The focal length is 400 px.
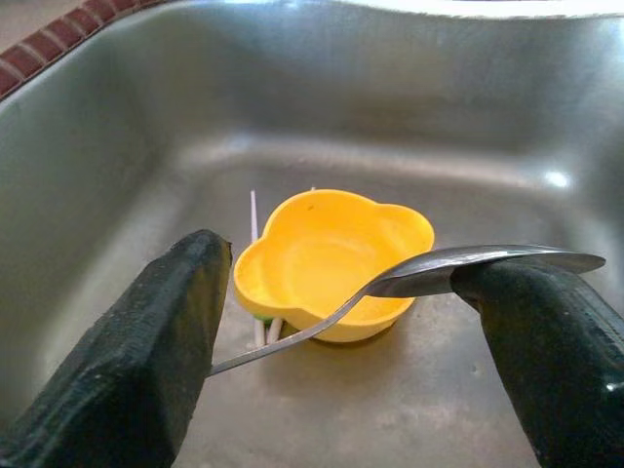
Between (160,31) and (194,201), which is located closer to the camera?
(160,31)

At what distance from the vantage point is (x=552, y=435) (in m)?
0.07

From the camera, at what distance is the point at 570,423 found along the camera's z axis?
0.06 meters

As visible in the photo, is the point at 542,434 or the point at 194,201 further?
the point at 194,201

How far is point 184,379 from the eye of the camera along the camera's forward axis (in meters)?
0.07

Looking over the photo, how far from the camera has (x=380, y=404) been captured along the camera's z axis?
0.24 meters

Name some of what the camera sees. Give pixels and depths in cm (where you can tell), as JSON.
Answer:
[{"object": "yellow cup", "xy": [326, 257]}, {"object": "spoon", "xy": [429, 272], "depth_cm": 10.5}]

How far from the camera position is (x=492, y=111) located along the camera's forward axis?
292 millimetres

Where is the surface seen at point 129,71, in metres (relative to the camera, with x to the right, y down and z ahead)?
(-0.137, -0.118, 0.297)

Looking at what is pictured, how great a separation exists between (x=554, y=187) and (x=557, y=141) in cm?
3.8

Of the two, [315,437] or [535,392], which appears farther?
[315,437]

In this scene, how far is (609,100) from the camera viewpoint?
0.839 feet

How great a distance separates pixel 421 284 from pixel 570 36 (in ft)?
0.76

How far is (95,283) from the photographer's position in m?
0.29

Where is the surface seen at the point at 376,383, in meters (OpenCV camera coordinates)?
(0.043, 0.100, 0.248)

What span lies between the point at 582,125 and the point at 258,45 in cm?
24.3

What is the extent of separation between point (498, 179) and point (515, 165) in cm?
1.7

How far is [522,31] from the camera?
24.7 centimetres
